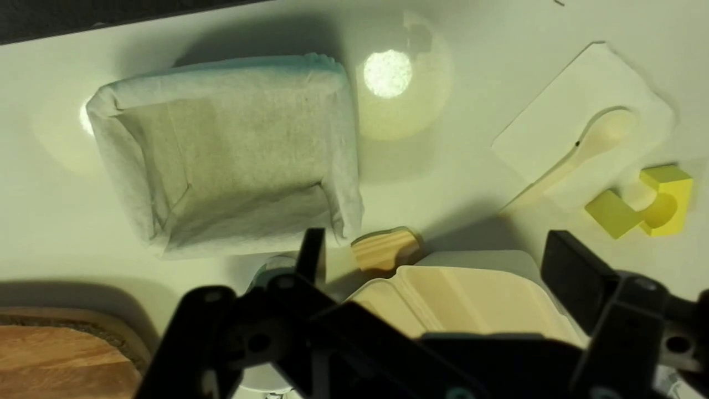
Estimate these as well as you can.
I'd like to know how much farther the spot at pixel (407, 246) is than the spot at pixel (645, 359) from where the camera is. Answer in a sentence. With the spot at pixel (645, 359) set to zero depth, the spot at pixel (407, 246) sits at 34.3 centimeters.
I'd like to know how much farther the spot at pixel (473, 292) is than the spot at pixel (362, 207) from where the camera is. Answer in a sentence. With the spot at pixel (362, 207) set to zero depth, the spot at pixel (473, 292) sits at 11.7 centimeters.
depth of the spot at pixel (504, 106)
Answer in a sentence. Measured from the camera, the spot at pixel (504, 106) is 35.4 centimeters away.
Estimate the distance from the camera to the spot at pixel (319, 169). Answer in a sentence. The spot at pixel (319, 169) lies at roughly 36.2 centimeters from the camera.
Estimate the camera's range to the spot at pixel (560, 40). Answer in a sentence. The camera depth at the spot at pixel (560, 40) is 32.7 centimeters.
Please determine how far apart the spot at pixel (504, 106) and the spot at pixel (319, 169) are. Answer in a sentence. A straight line from the spot at pixel (504, 106) to the spot at pixel (319, 169) would be 17.1 centimeters long.
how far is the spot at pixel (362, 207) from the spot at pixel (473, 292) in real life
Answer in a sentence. The distance separating the spot at pixel (473, 292) and the spot at pixel (362, 207) is roughly 19.2 centimeters.
